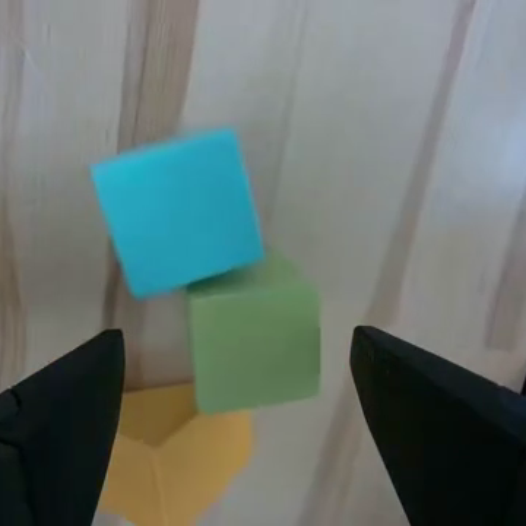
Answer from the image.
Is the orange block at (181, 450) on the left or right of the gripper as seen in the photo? left
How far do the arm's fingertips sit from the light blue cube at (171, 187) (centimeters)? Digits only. 4.1
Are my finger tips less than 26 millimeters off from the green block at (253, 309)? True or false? True
